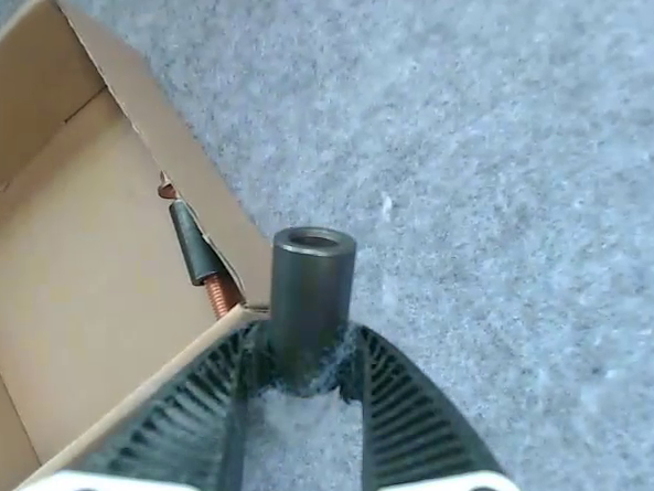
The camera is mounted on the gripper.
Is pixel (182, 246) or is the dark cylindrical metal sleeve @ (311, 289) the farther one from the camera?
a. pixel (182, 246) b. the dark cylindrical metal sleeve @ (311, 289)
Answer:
a
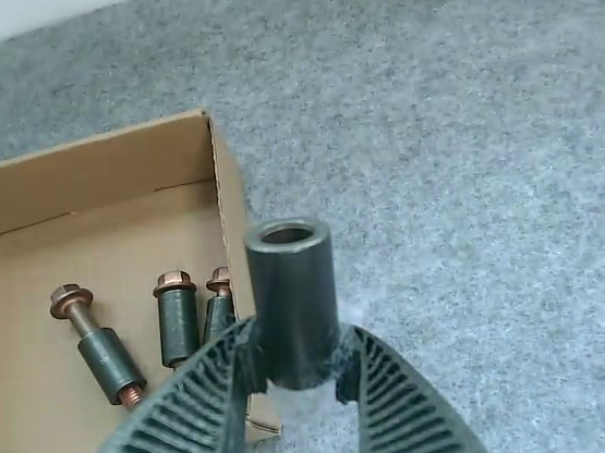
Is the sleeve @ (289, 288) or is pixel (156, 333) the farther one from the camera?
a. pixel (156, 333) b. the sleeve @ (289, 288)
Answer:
a
